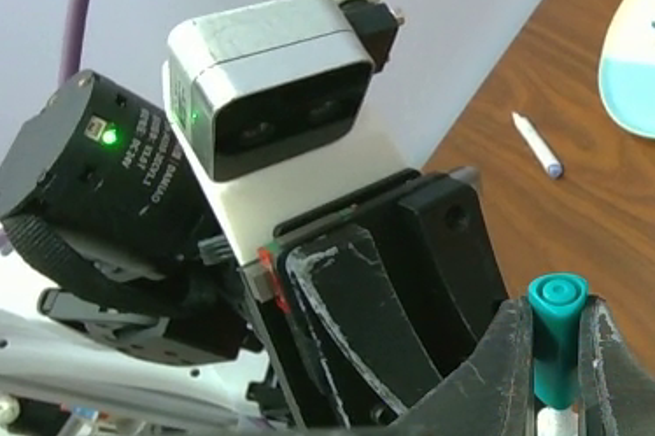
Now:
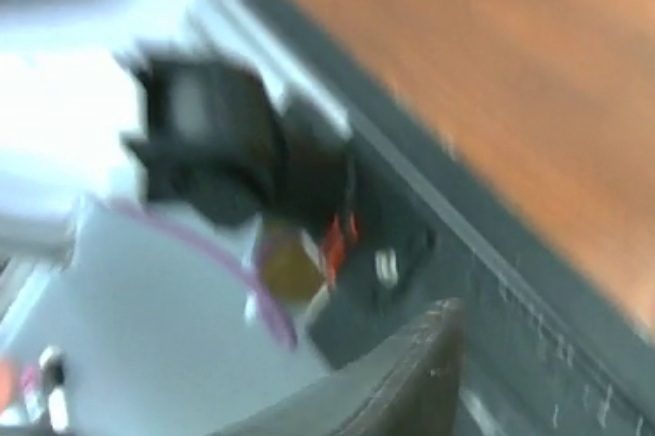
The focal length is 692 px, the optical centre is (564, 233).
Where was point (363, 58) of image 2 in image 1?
hidden
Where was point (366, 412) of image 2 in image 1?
on the gripper
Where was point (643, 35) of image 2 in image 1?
out of view
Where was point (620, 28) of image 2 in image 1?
out of view
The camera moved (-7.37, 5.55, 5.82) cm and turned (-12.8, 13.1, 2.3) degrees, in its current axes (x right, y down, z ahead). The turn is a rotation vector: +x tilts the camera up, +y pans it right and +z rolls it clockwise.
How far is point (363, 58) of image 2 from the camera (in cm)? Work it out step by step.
In image 1: hidden, so can't triangulate
Depth ≈ 51.0 cm
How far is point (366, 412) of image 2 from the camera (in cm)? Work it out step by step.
In image 1: it moves with the camera, so can't triangulate
Depth ≈ 8.5 cm
